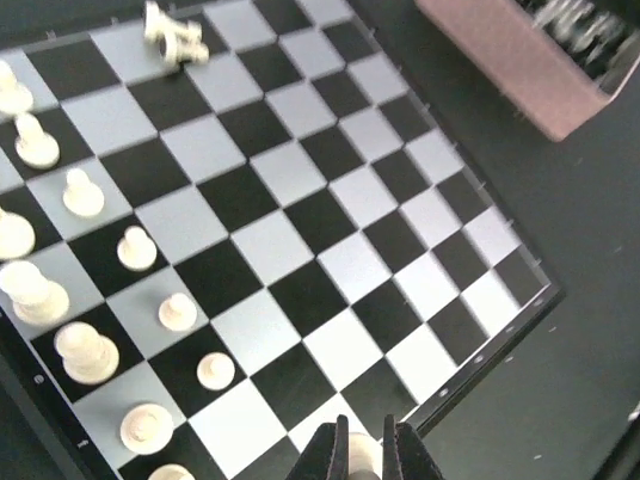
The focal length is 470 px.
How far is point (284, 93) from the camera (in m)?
0.27
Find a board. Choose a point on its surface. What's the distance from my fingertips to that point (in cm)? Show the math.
Where the fingertips would meet: at (367, 447), depth ≈ 9.6 cm
Board: at (343, 252), depth ≈ 25.4 cm
Ahead = object depth − fingertip depth = 25.4 − 9.6 = 15.8 cm
Right of the fingertips ≈ -1.2 cm
Down from the fingertips ≈ -5.1 cm
Straight-line distance = √(ahead² + right² + down²) = √(15.8² + (-1.2)² + (-5.1)²) = 16.6 cm
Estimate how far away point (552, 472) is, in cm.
28.5
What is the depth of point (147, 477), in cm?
18.8
